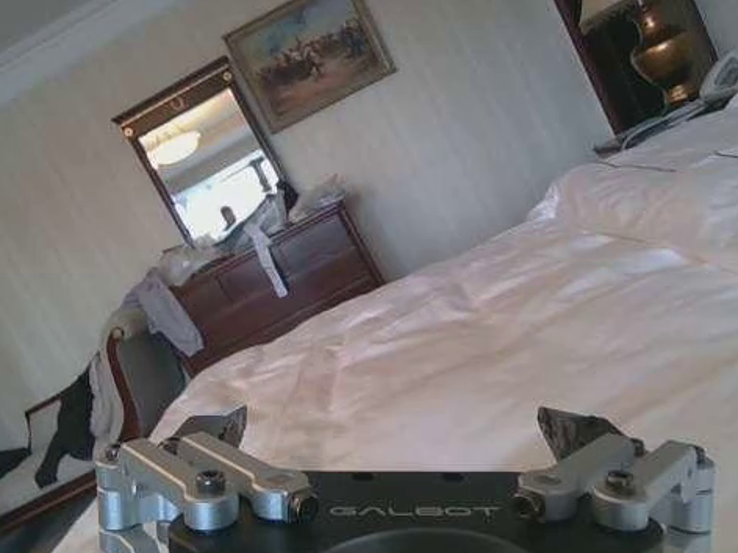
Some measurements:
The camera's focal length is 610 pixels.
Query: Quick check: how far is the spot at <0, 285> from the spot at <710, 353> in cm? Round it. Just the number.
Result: 405
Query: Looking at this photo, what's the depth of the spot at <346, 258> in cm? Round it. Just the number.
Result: 319
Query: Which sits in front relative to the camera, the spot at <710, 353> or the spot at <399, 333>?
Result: spot at <710, 353>
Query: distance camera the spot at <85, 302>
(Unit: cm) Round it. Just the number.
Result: 370
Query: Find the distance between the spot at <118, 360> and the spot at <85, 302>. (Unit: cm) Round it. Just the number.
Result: 91
